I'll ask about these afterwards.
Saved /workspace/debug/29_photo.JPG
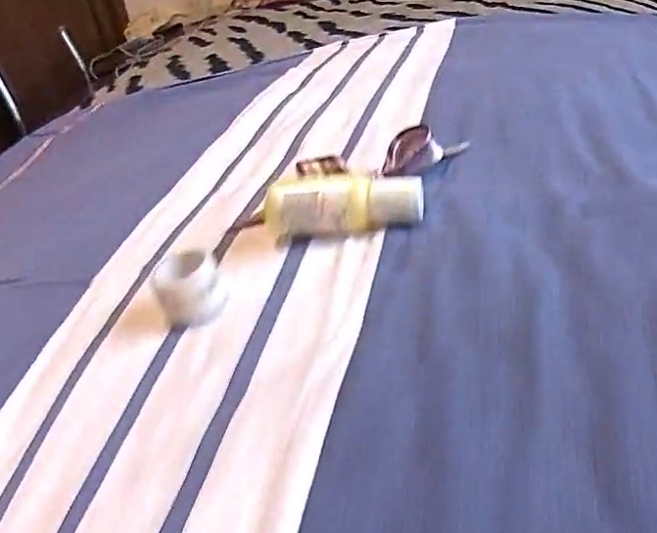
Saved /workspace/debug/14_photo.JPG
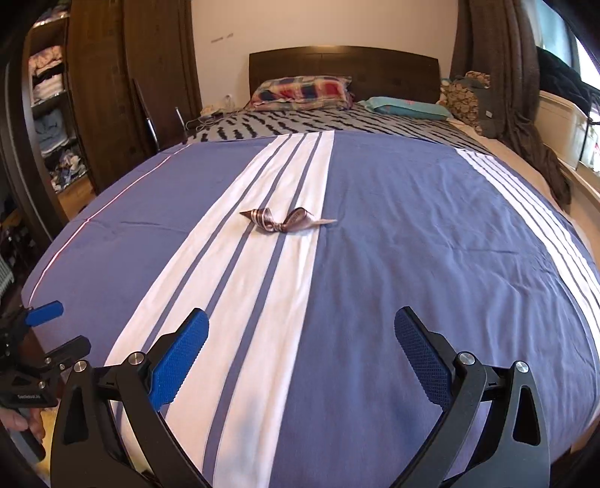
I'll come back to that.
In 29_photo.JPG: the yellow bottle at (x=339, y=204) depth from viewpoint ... 31 cm
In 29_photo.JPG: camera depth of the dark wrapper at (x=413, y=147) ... 35 cm
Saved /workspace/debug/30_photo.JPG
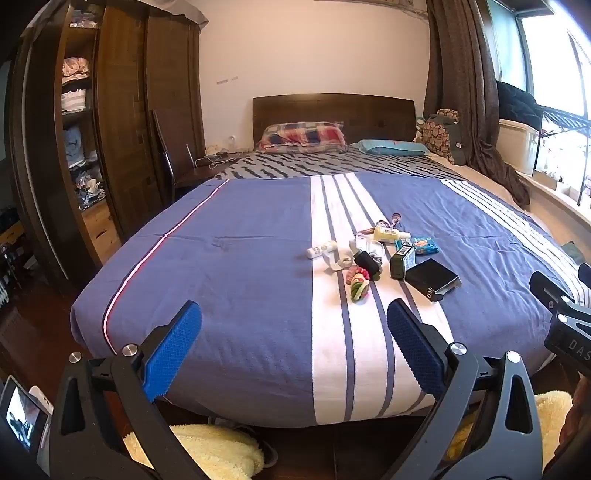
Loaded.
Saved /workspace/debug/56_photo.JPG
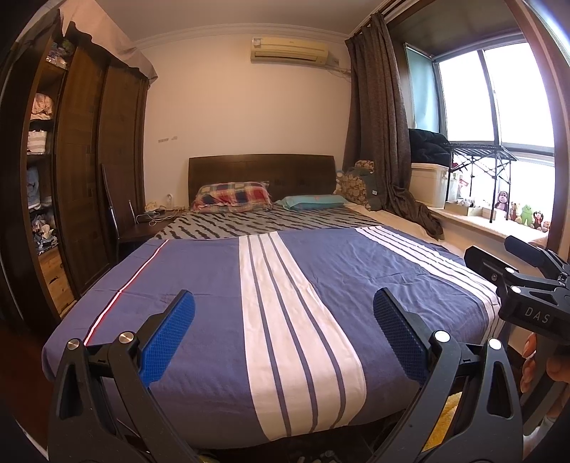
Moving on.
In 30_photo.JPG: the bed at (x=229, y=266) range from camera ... 43 cm
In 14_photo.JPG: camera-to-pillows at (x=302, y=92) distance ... 120 cm
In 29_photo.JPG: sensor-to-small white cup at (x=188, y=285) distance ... 29 cm
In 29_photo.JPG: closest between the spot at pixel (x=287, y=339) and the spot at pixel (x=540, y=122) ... The spot at pixel (x=287, y=339)
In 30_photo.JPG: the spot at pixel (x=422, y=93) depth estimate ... 159 cm
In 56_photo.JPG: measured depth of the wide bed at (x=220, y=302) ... 54 cm
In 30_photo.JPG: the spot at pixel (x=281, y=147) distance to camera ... 157 cm
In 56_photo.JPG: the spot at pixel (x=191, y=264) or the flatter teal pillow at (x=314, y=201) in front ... The spot at pixel (x=191, y=264)
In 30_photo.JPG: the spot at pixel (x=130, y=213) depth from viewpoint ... 119 cm
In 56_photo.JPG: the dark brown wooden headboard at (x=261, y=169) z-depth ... 208 cm
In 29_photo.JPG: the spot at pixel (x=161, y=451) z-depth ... 22 cm
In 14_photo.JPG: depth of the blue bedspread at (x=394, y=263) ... 25 cm
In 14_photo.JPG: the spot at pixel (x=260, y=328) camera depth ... 20 cm
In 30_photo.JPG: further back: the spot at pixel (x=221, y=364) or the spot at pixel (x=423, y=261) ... The spot at pixel (x=423, y=261)
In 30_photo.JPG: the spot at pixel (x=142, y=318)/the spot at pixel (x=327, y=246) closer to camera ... The spot at pixel (x=142, y=318)
